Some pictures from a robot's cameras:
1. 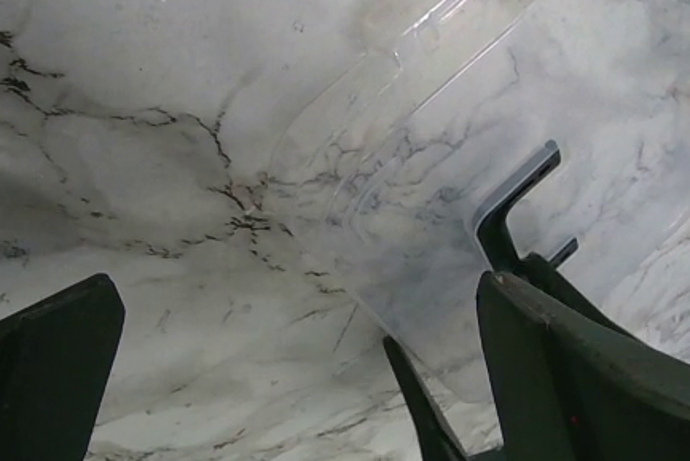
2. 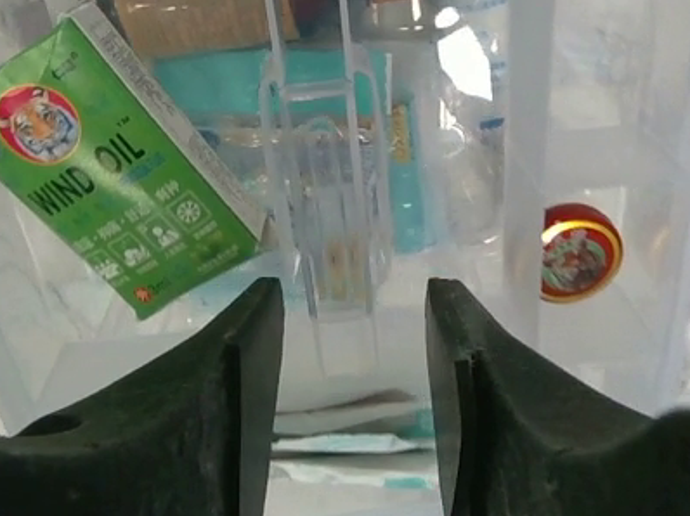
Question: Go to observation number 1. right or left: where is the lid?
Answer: right

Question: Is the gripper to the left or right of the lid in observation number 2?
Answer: left

